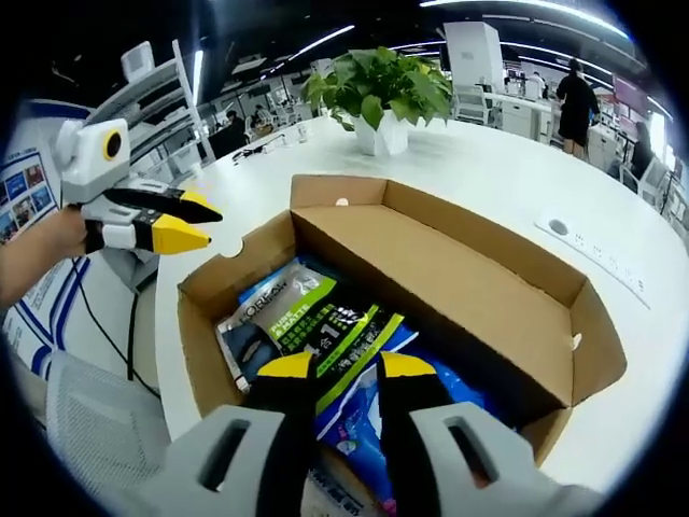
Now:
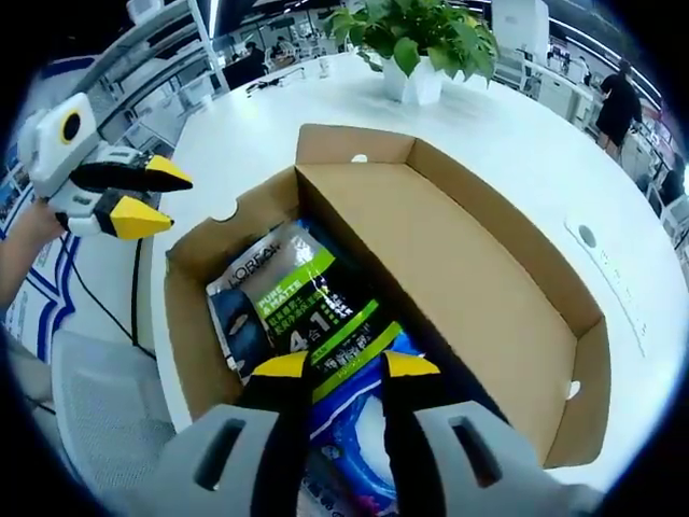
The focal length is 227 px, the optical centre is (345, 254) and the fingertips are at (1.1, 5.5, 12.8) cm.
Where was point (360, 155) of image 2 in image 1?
[342, 199]
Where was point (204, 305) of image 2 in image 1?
[215, 339]
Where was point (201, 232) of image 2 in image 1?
[211, 266]
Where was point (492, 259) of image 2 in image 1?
[468, 260]
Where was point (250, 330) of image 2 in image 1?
[263, 352]
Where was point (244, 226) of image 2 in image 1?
[250, 263]
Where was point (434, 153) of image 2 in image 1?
[405, 189]
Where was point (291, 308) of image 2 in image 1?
[301, 326]
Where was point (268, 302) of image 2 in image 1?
[280, 325]
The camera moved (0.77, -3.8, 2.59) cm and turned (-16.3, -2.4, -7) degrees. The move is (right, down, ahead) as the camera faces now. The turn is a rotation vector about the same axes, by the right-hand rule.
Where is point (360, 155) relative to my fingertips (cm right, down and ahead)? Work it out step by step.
Match in image 1: (342, 199)
Lens distortion: too large to triangulate
Depth by eye ≈ 22.3 cm
Right of the camera ≈ 1.6 cm
Down from the camera ≈ -10.4 cm
From the fingertips = (right, down, depth) - fingertips = (1.6, -10.4, 22.3) - (1.1, 5.5, 12.8) = (0.5, -15.9, 9.5) cm
Between the fingers? no
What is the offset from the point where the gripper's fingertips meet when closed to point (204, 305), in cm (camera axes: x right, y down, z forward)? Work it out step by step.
Match in image 1: (215, 339)
Lens distortion: too large to triangulate
Depth by eye ≈ 19.0 cm
Right of the camera ≈ -14.0 cm
Down from the camera ≈ 5.1 cm
From the fingertips = (right, down, depth) - fingertips = (-14.0, 5.1, 19.0) - (1.1, 5.5, 12.8) = (-15.1, -0.4, 6.2) cm
Between the fingers? no
